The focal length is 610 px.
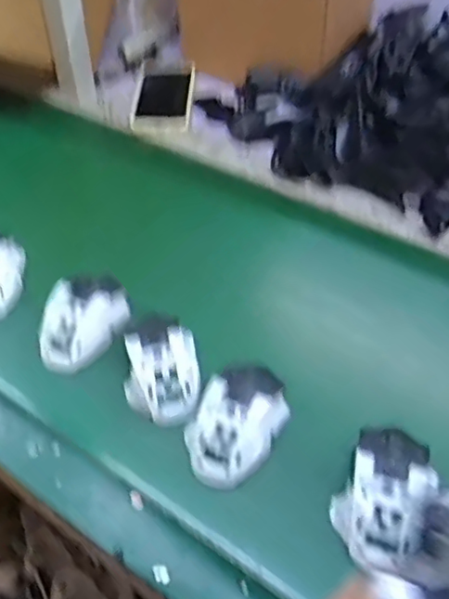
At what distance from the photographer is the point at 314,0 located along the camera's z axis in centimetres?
80.1

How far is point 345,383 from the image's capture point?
2.339 ft

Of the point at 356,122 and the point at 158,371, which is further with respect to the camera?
the point at 356,122

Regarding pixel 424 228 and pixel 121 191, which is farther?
pixel 121 191

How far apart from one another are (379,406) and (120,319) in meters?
0.316

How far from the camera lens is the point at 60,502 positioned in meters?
0.462

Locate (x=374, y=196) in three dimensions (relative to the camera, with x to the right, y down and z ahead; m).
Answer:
(0.167, -0.113, 0.731)

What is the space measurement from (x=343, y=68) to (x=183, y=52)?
286mm

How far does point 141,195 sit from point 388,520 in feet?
1.655

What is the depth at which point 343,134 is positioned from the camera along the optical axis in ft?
2.507

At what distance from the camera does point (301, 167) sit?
0.760 metres

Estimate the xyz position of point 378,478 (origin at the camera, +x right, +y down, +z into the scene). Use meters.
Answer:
(0.113, 0.132, 0.450)

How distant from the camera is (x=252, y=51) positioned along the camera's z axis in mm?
919

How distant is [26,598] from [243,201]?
57.2cm

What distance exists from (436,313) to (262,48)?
0.477 m

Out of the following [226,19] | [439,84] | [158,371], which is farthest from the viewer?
[226,19]

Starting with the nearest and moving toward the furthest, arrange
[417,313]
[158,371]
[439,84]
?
[158,371]
[417,313]
[439,84]

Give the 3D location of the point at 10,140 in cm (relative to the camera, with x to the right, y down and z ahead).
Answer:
(-30.5, -22.4, 87.7)

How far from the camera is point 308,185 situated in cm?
75.2

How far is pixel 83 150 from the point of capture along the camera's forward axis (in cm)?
84.7

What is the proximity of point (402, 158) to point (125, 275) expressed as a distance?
1.123 ft

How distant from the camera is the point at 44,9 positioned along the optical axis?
2.726 feet
